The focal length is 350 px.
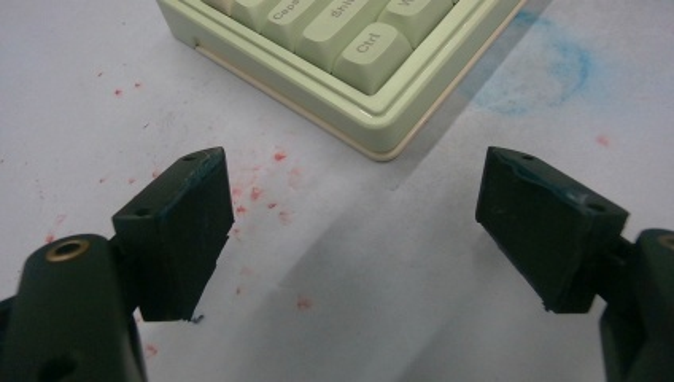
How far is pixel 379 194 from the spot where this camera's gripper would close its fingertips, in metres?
0.018

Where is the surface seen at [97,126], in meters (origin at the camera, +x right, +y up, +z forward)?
(-0.122, 0.033, 0.175)

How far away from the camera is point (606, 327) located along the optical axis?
6.8cm

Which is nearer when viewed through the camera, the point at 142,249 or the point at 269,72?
the point at 142,249

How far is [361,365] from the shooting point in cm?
10.1

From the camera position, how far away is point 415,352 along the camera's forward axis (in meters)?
0.099

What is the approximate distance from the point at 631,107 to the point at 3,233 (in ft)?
0.853

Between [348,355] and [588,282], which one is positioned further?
[348,355]

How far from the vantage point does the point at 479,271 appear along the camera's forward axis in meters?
0.103

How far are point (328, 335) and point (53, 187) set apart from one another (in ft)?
0.501

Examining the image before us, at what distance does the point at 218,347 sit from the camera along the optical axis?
4.47 inches

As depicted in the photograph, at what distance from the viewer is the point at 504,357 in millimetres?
93

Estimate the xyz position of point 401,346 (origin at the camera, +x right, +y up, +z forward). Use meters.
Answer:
(0.019, -0.045, 0.100)

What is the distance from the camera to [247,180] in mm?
138

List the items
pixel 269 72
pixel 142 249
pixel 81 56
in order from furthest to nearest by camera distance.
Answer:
1. pixel 81 56
2. pixel 269 72
3. pixel 142 249

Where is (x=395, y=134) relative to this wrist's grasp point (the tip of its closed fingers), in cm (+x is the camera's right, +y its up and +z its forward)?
(1.4, 1.4, 0.7)

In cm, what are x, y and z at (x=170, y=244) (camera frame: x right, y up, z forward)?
(-3.5, -1.1, 7.2)

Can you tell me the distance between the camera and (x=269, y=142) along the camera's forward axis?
14.3 cm

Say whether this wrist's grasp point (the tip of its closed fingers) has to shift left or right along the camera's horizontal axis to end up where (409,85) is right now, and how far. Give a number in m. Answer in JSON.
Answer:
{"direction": "right", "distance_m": 0.019}

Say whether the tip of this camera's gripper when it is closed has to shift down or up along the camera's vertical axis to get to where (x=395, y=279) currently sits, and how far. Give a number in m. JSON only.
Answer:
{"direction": "down", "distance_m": 0.032}

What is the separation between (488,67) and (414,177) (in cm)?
5.3

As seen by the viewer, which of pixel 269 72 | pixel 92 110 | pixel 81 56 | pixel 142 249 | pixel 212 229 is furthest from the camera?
pixel 81 56

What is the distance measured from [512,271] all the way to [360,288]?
0.046 meters

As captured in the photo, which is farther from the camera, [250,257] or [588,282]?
[250,257]

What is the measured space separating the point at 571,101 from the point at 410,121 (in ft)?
0.182

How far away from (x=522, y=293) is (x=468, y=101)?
0.227 feet

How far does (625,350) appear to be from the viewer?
6.2cm
